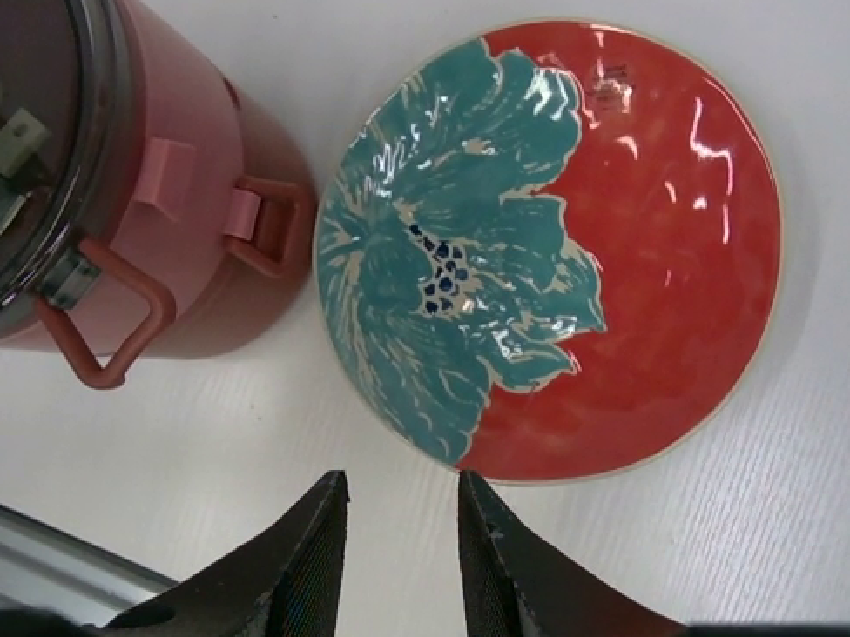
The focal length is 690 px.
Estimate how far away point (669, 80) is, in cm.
30.2
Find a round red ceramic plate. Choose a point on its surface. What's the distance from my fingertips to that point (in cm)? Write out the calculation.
Where the fingertips would meet: pixel (397, 477), depth ≈ 14.9 cm
Round red ceramic plate: pixel (547, 239), depth ≈ 32.7 cm
Ahead = object depth − fingertip depth = 32.7 − 14.9 = 17.8 cm
Right of the fingertips ≈ 6.8 cm
Down from the fingertips ≈ -9.0 cm
Total distance = √(ahead² + right² + down²) = √(17.8² + 6.8² + (-9.0)²) = 21.1 cm
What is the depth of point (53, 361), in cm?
41.2
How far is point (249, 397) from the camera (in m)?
0.378
